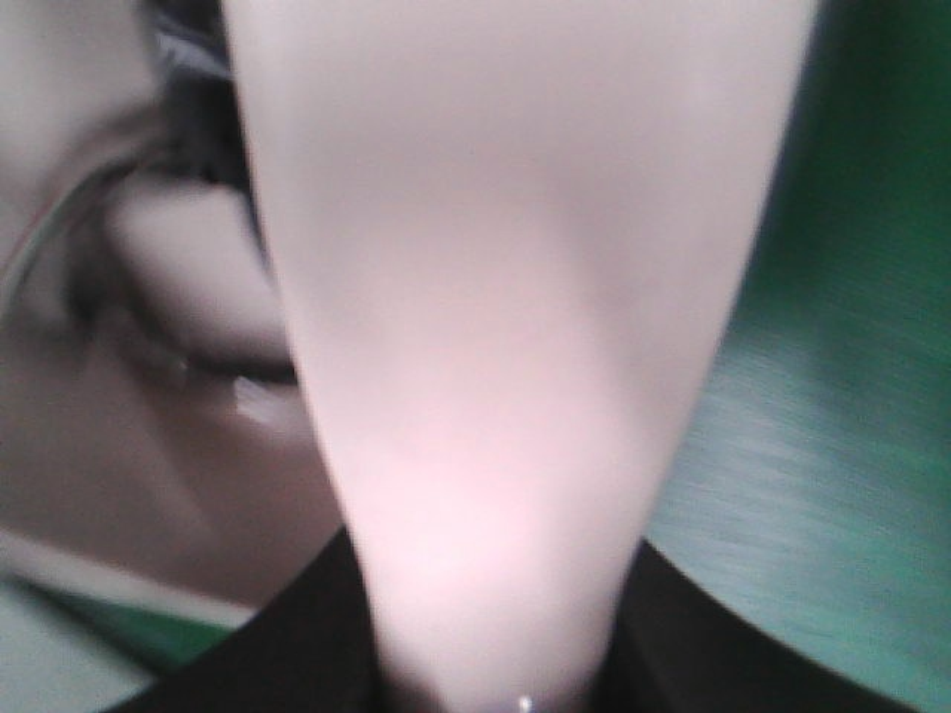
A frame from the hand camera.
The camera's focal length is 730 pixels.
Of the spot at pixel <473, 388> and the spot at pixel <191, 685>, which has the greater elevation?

the spot at pixel <191, 685>

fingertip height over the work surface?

about 2.4 in

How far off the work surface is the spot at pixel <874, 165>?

about 0.0 in

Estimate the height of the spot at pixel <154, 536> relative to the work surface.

about 1.3 in

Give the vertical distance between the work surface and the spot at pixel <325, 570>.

about 3.7 in

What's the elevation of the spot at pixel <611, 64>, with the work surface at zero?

about 3.6 in

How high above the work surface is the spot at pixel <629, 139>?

about 3.5 in

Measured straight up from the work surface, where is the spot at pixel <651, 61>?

about 3.5 in

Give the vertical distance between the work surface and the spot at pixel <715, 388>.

about 0.0 in

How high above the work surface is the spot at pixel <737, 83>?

about 3.2 in

